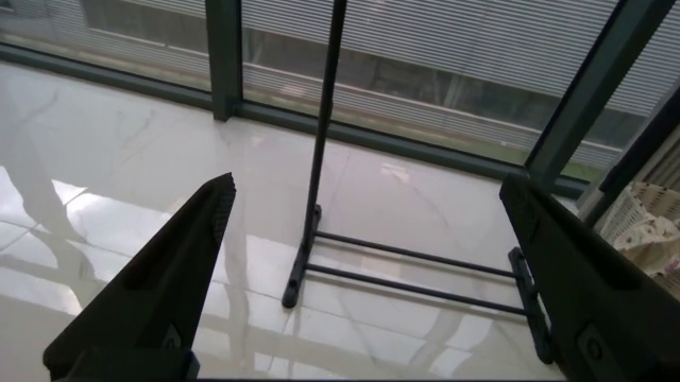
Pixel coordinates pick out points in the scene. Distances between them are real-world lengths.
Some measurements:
the point at 257,90 / the point at 228,65 distance	0.20 m
the point at 536,79 camera distance	1.36 m
closer: the point at 228,65 or the point at 414,233	the point at 414,233
the point at 363,27 depth (from camera)	1.38 m
depth reading for the point at 257,90	1.63 m
sensor-to-point at 190,61 distance	1.59 m
